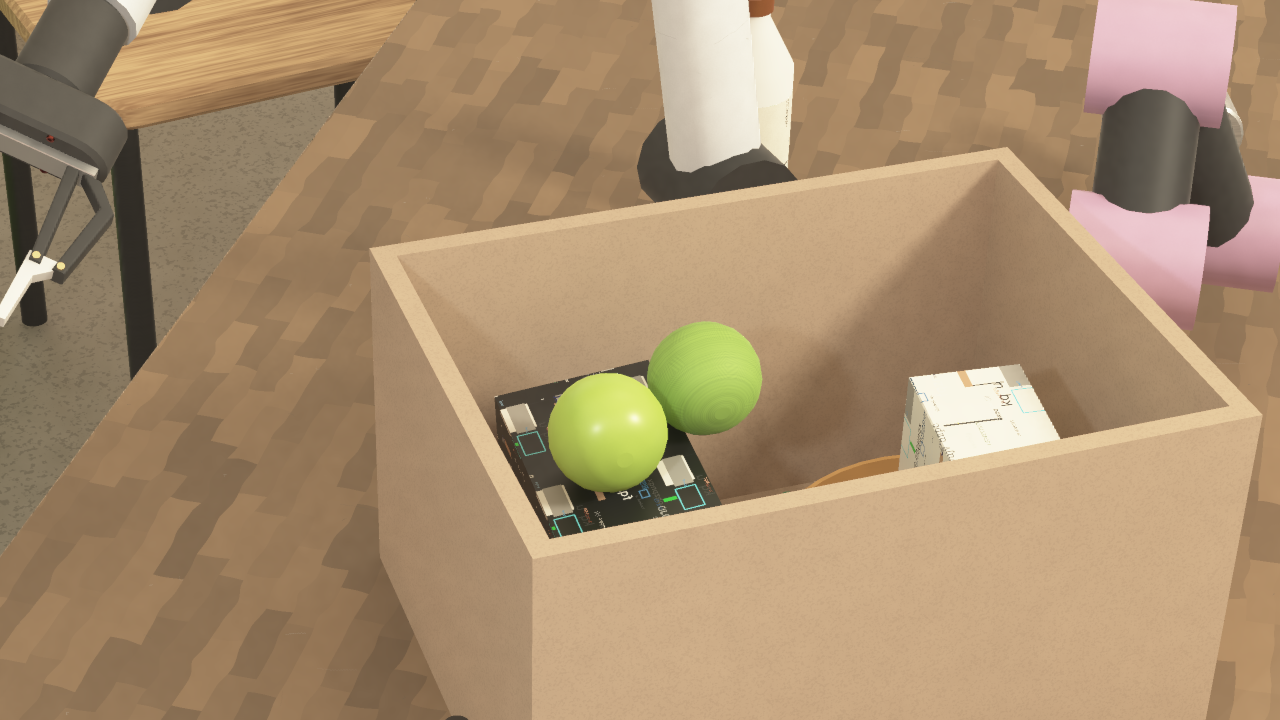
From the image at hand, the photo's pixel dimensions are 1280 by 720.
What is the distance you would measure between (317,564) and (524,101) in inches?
23.94

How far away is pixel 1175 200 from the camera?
162.3 centimetres

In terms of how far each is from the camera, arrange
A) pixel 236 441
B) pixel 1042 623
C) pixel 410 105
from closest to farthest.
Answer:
pixel 1042 623 < pixel 236 441 < pixel 410 105

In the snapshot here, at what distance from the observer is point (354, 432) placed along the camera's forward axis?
1.76 m

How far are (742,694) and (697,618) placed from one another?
63 millimetres

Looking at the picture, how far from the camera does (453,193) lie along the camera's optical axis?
2.02 metres

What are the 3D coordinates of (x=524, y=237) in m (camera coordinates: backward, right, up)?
(-1.543, -0.066, 0.070)

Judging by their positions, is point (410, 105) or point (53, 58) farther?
point (410, 105)

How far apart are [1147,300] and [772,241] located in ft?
0.76

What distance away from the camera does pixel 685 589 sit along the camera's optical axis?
1336 mm

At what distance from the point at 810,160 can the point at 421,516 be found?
659mm

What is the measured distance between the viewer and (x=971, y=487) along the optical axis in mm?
1366

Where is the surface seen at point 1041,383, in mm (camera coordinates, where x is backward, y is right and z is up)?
(-1625, 242, -14)

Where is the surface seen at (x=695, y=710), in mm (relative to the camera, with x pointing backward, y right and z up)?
(-1384, 28, -179)

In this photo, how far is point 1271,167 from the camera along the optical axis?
2083 mm

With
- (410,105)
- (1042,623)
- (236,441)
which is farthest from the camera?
(410,105)

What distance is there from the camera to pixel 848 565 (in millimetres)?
1366

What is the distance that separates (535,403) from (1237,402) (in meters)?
0.39

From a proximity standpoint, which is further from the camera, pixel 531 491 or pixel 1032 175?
pixel 1032 175

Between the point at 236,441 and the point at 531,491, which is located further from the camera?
the point at 236,441

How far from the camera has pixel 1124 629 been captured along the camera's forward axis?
4.797ft

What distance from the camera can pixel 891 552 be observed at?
137.1 cm

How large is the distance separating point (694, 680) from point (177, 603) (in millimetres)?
382
